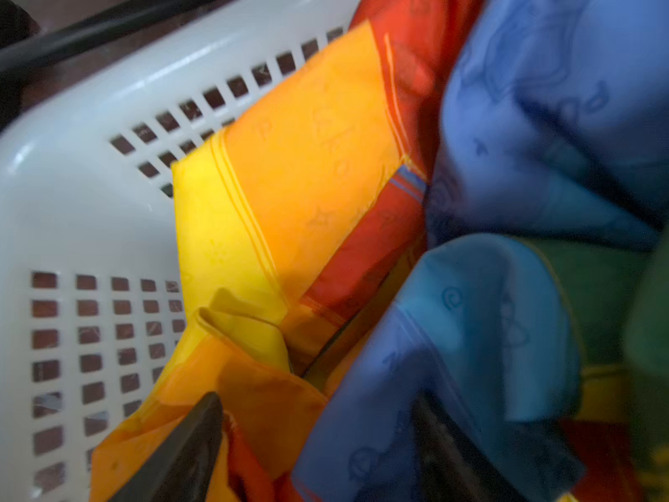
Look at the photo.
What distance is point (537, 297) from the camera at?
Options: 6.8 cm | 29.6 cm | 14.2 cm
6.8 cm
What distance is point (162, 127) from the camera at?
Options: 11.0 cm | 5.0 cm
11.0 cm
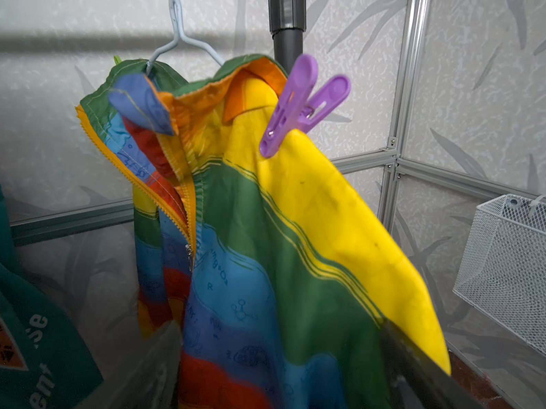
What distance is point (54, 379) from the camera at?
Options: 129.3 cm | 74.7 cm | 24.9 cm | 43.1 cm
24.9 cm
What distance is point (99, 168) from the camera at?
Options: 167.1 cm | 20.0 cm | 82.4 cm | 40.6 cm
40.6 cm
